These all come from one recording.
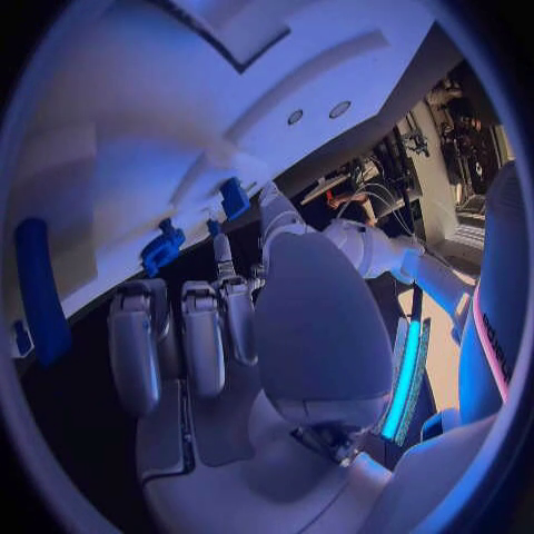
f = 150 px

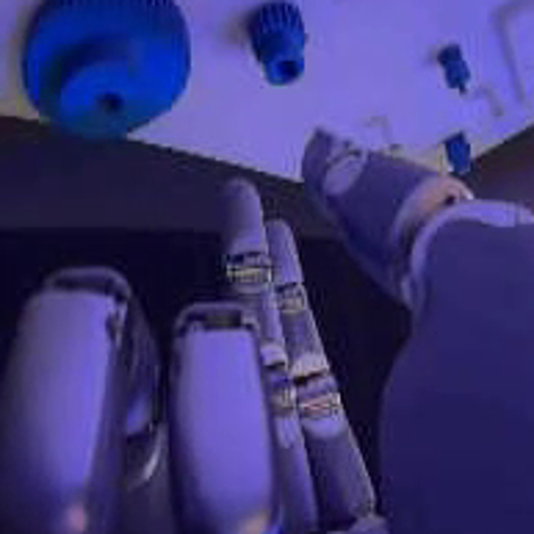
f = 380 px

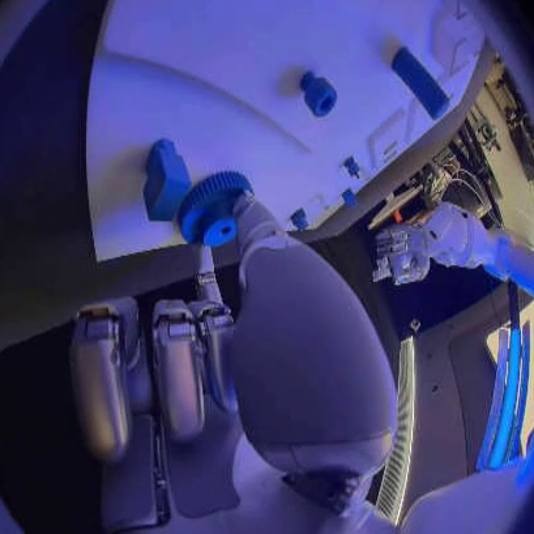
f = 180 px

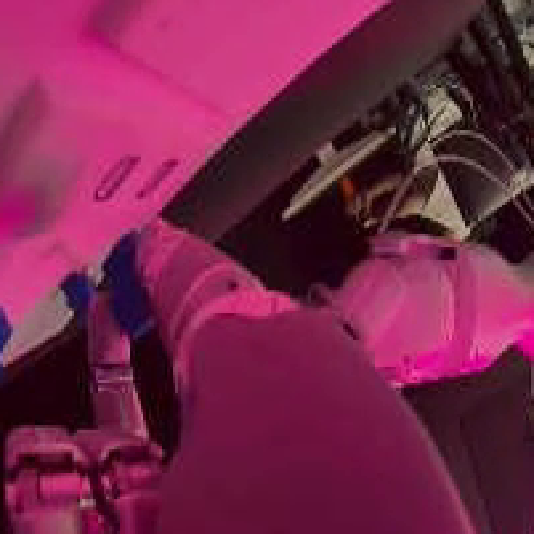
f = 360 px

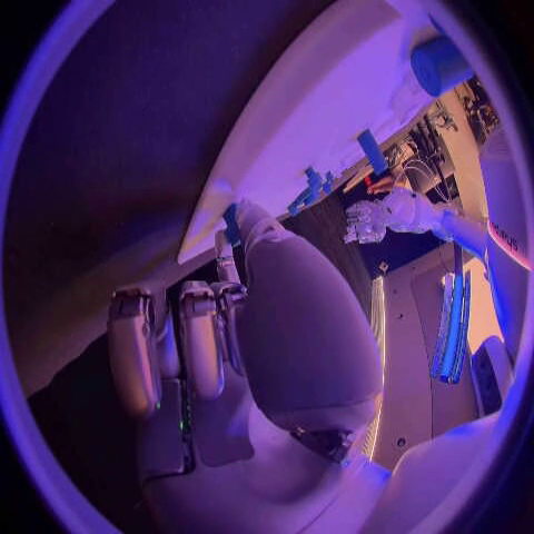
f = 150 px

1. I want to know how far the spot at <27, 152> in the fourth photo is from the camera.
8.3 centimeters
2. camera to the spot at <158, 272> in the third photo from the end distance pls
16.9 centimeters
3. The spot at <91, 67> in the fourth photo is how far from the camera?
8.6 centimeters
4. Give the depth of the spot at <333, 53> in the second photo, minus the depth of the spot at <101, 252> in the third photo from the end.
7.6 centimeters
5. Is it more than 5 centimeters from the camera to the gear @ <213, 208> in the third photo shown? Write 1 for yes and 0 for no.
1
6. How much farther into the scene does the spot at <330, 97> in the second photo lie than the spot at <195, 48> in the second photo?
4.9 centimeters
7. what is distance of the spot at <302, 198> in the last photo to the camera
25.3 centimeters
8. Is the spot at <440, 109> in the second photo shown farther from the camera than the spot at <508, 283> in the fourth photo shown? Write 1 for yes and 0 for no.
0
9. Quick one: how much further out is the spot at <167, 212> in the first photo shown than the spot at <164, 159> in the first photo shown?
5.1 centimeters
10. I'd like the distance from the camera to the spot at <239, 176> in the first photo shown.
13.4 centimeters
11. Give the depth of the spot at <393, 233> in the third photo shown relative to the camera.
34.4 centimeters
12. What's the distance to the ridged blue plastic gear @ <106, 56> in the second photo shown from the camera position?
11.2 centimeters
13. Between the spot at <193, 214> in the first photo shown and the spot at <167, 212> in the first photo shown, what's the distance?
5.2 centimeters
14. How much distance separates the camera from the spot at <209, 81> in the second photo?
16.5 centimeters
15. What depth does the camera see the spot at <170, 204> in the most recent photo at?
7.5 centimeters
